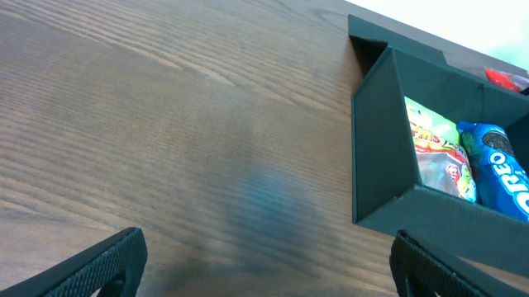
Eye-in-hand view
Q1. need to line the fingers up with the box at (397, 205), which way, left or right? Return JSON.
A1. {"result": "right"}

Q2. Along the approach axis only, how far from the fingertips to the small blue packet, in centimetres? Return JSON.
A2. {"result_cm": 16.4}

Q3. left/right distance from the fingertips to the small blue packet
(Unit: centimetres) Return JSON. Use signs: + is right.
A3. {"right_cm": 24.3}

Q4. How far ahead, along the approach direction, is the box at (397, 205) from the gripper fingers, in centimetres? Return JSON.
A4. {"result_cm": 9.2}

